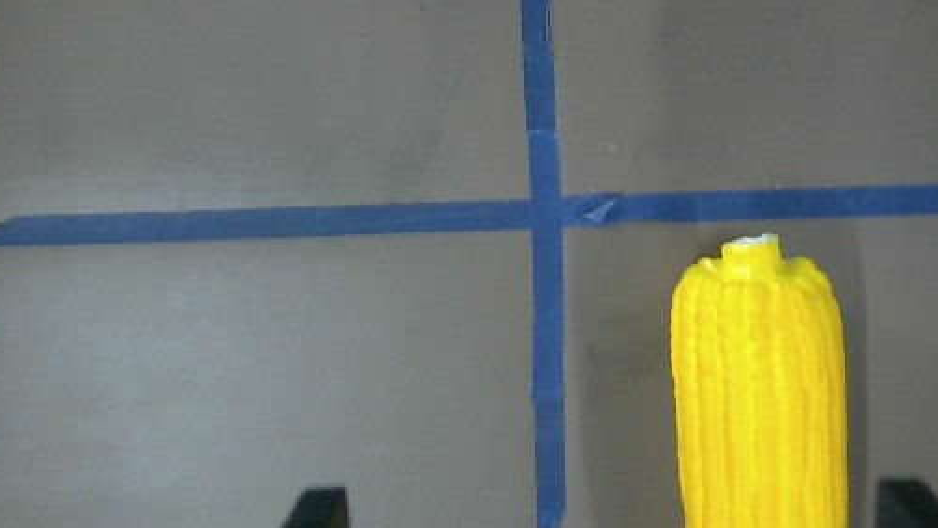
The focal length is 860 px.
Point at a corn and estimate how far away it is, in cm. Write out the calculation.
Position in the image: (755, 315)
Endpoints: (679, 442), (846, 432)
Apparent size = sqrt((846 - 679)^2 + (442 - 432)^2) = 167 px
Physical size: about 4.8 cm
Depth = focal length * physical size / apparent size = 860 * 4.8 / 167 = 24.7 cm
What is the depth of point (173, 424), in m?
0.285
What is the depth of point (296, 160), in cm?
27.7
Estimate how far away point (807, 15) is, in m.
0.274
